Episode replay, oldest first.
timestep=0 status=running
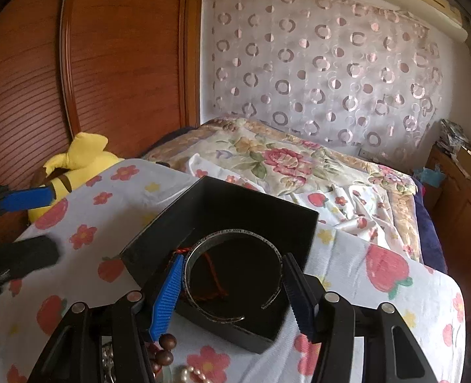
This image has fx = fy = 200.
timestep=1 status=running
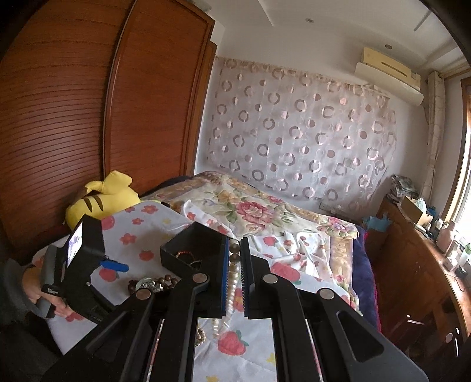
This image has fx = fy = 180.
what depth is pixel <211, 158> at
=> That's 93.8 inches.
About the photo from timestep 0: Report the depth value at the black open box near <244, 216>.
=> It's about 8.2 inches away.
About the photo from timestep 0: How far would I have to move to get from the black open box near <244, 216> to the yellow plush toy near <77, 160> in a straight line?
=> Somewhere around 22.8 inches.
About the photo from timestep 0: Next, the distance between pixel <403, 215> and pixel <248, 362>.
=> Roughly 36.1 inches.
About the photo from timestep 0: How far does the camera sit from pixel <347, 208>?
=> About 26.7 inches from the camera.
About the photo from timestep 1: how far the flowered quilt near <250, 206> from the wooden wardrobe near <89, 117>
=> Roughly 45.4 inches in a straight line.
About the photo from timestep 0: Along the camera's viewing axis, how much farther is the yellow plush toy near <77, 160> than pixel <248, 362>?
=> Approximately 14.2 inches.
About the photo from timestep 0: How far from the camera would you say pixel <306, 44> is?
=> It's roughly 53.0 inches from the lens.
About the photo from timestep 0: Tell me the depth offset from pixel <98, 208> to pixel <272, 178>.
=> Roughly 22.3 inches farther from the camera.
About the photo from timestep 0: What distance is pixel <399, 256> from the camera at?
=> That's 7.7 inches.
